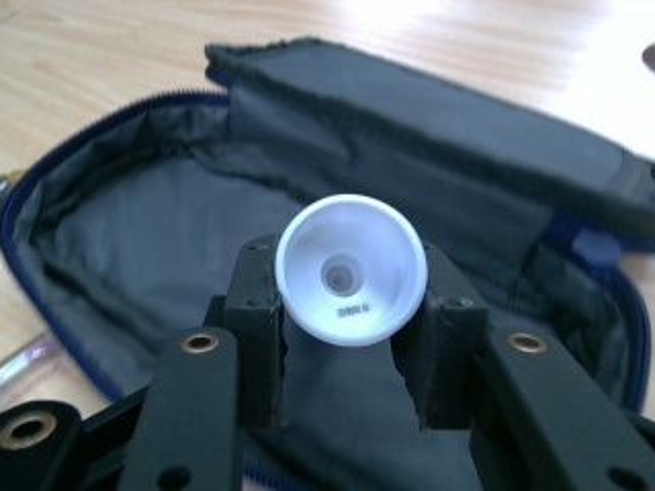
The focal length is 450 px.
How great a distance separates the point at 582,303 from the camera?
0.14 meters

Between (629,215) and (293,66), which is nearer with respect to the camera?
(629,215)

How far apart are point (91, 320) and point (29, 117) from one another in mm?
190

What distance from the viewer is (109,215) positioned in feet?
0.61

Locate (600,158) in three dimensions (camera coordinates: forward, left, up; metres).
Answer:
(0.176, -0.104, 0.033)

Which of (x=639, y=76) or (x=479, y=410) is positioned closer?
(x=479, y=410)

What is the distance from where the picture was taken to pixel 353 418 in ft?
0.46

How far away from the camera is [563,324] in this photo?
152mm

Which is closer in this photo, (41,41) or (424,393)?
(424,393)

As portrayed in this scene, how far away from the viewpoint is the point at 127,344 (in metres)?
0.15

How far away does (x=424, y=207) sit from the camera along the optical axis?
0.565ft

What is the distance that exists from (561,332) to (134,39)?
1.095 ft

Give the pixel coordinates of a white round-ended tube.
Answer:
[351,269]

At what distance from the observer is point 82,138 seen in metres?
0.18

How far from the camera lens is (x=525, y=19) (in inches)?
12.08

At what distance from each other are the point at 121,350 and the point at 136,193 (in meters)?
0.08

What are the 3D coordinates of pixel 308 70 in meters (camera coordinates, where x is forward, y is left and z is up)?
(0.208, 0.009, 0.082)

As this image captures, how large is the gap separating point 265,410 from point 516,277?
4.54 inches
